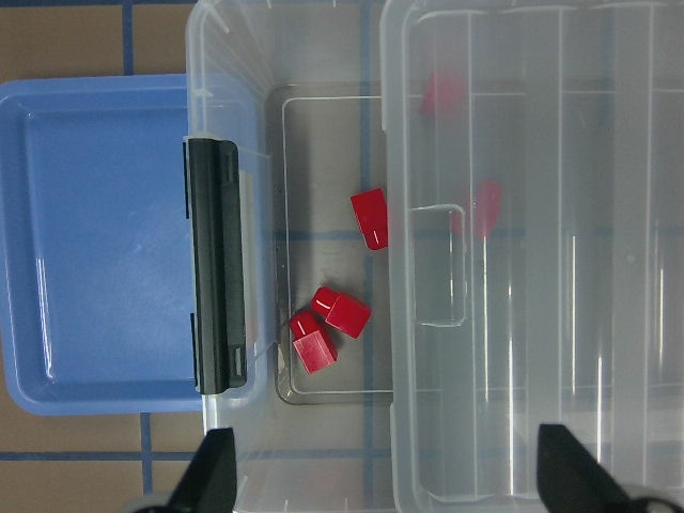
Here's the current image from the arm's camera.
Question: how far away is the spot at pixel (142,143) from the camera in this shot
I need it in cm.
Answer: 50.6

Question: Checking: how far is the spot at pixel (109,437) from the spot at pixel (95,386)? I need it in cm.
Answer: 5.9

Question: depth from camera for the spot at pixel (348,98)
I need it in cm.
Answer: 50.1

Question: Camera distance of the spot at pixel (95,386)? I need it in cm.
Answer: 52.6

Question: Now find how far the spot at pixel (199,438) is from the spot at pixel (142,143). I need it in cm.
Answer: 31.7

